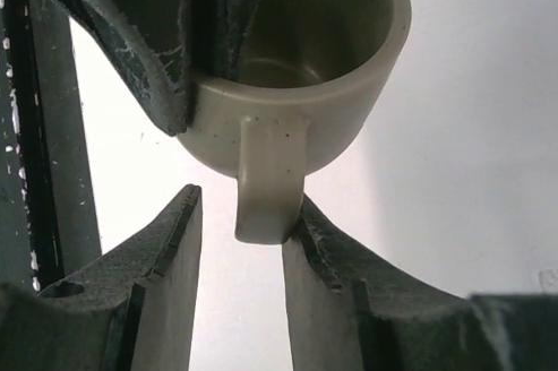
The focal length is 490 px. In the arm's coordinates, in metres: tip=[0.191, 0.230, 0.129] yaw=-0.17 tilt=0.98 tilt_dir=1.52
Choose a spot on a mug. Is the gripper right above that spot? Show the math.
Mug: pixel (279, 119)
Going straight down, the gripper lands at: (281, 189)
Gap right in the picture ≈ 0.017 m
Gap up in the picture ≈ 0.018 m
Picture right, in the arm's axes = (cos(yaw), sin(yaw)) = (cos(-0.17), sin(-0.17)) = (0.986, -0.169)
Picture up, in the arm's axes = (-sin(yaw), cos(yaw)) = (0.169, 0.986)
Move = gap right * picture right + gap up * picture up = 0.017 * (0.986, -0.169) + 0.018 * (0.169, 0.986) = (0.020, 0.015) m
New position = tip + move = (0.191, 0.230) + (0.020, 0.015) = (0.211, 0.245) m
Length of the move = sqrt(0.020^2 + 0.015^2) = 0.025 m
Lined up (within 0.02 m)? 0.025 >= 0.02, so no
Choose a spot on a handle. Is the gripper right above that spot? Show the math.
Handle: pixel (272, 160)
Going straight down, the gripper lands at: (281, 189)
Gap right in the picture ≈ 0.016 m
Gap up in the picture ≈ 0.010 m
Picture right, in the arm's axes = (cos(yaw), sin(yaw)) = (cos(-0.17), sin(-0.17)) = (0.986, -0.169)
Picture up, in the arm's axes = (-sin(yaw), cos(yaw)) = (0.169, 0.986)
Move = gap right * picture right + gap up * picture up = 0.016 * (0.986, -0.169) + 0.010 * (0.169, 0.986) = (0.017, 0.007) m
New position = tip + move = (0.191, 0.230) + (0.017, 0.007) = (0.208, 0.237) m
Length of the move = sqrt(0.017^2 + 0.007^2) = 0.018 m
Lined up (within 0.02 m)? 0.018 < 0.02, so yes
